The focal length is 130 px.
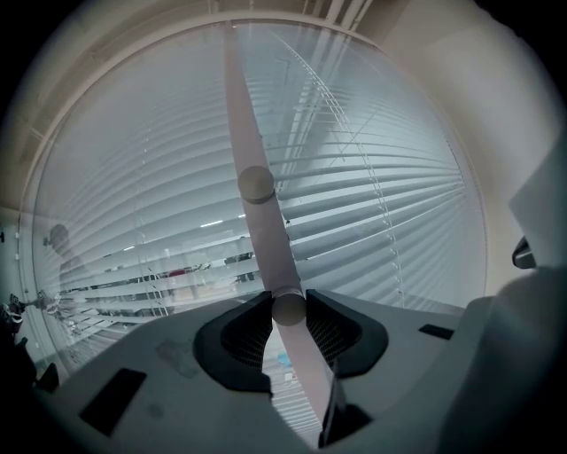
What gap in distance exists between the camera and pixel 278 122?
6.09 inches

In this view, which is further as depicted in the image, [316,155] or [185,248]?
[316,155]

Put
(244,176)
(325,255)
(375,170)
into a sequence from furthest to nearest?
(375,170), (325,255), (244,176)

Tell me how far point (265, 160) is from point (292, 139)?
6.2 centimetres

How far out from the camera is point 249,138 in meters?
0.128

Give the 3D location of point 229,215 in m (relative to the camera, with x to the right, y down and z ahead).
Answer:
(-0.055, -0.011, 0.126)

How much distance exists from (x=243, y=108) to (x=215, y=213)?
0.137m

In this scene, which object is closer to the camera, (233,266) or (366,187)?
(233,266)

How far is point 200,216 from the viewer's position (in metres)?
0.122

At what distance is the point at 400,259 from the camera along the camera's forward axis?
0.552ft

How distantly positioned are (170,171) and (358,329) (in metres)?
0.211

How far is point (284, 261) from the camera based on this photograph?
0.119 meters

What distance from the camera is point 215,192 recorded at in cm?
12.6

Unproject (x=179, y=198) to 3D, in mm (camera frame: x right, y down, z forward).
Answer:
(-114, -30, 120)

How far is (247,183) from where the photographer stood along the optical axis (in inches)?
4.14

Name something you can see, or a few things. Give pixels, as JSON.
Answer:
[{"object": "window post", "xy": [237, 107]}]

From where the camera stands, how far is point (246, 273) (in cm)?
12.3
